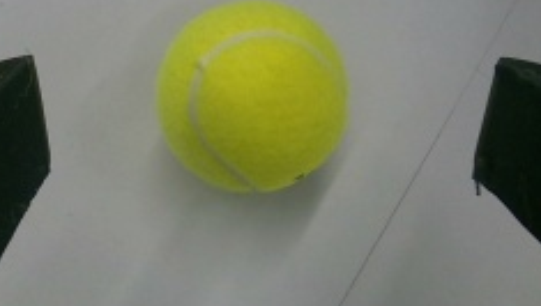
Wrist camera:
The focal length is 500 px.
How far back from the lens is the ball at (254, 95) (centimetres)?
Somewhere near 14.4cm.
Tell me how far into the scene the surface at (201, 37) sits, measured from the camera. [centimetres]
Looks like 15.3cm.
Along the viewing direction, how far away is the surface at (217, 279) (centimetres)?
Maybe 18.4cm.
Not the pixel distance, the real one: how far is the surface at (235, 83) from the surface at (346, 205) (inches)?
~3.2in
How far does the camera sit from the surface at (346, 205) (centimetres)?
20.3cm, roughly.
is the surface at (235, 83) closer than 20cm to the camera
Yes
